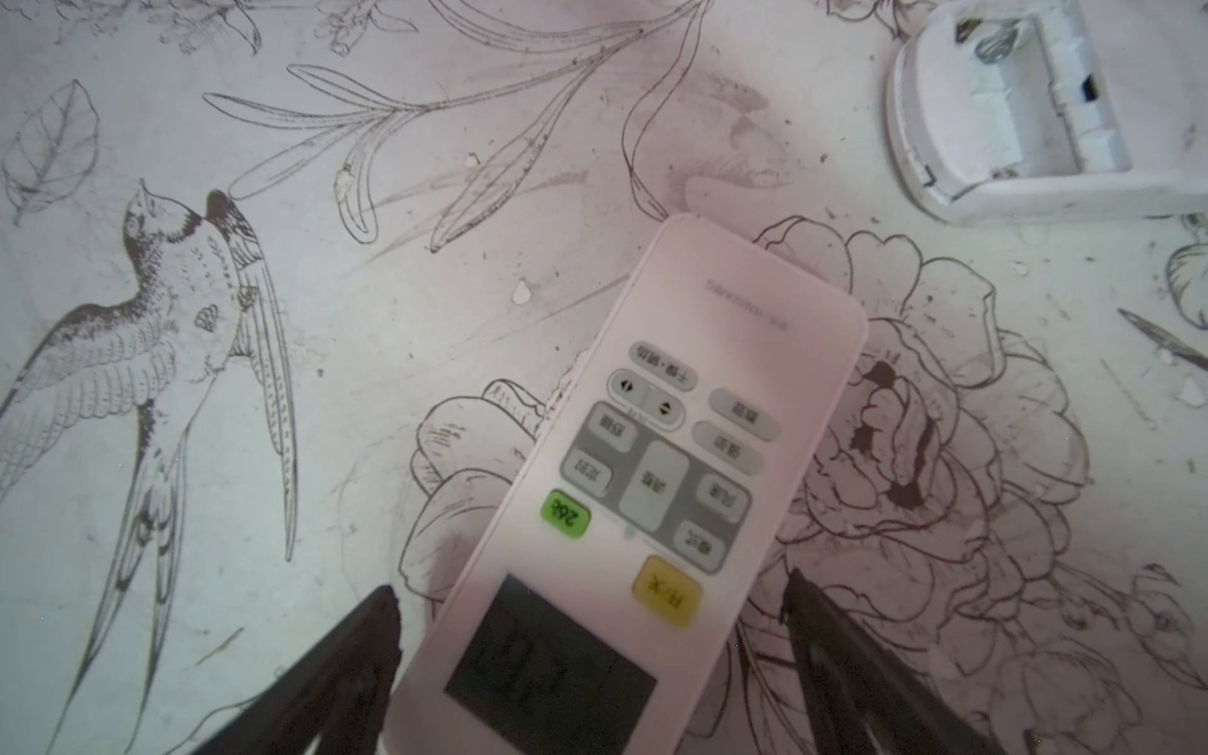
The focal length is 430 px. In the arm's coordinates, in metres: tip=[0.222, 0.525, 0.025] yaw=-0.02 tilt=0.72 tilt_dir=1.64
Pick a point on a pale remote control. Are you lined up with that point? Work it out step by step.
Pale remote control: pixel (628, 489)
Spot straight below the gripper: (588, 610)
Offset right in the picture ≈ 0.010 m
Offset up in the picture ≈ 0.024 m
Picture right, in the arm's axes = (cos(yaw), sin(yaw)) = (cos(-0.02), sin(-0.02)) = (1.000, -0.020)
Picture up, in the arm's axes = (-sin(yaw), cos(yaw)) = (0.020, 1.000)
Move = offset right × picture right + offset up × picture up = 0.010 × (1.000, -0.020) + 0.024 × (0.020, 1.000) = (0.010, 0.024) m
Goal = tip + move = (0.222, 0.525) + (0.010, 0.024) = (0.232, 0.549) m
Distance to move = √(0.010² + 0.024²) = 0.026 m
Lined up (within 0.02 m)? 0.026 ≥ 0.02, so no
